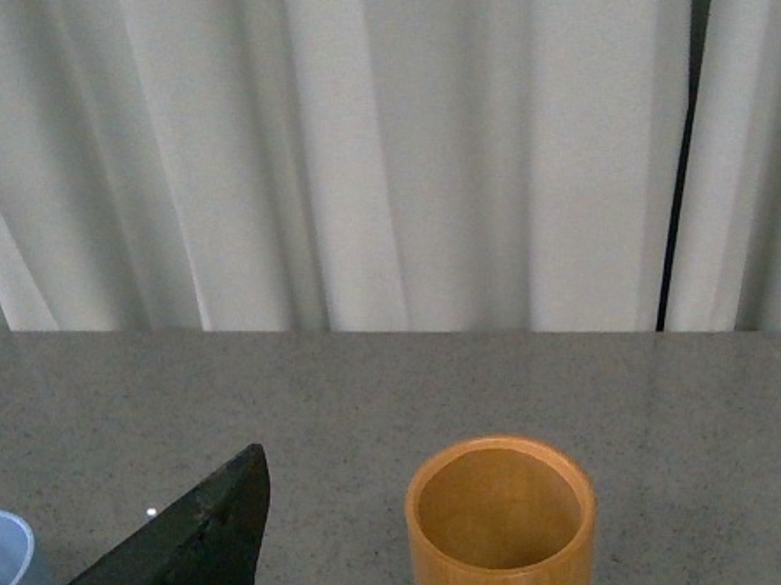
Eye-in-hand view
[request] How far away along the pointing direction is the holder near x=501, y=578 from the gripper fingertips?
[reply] It's 114 mm.
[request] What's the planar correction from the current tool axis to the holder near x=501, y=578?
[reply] Shift 1 mm to the left and 166 mm down.
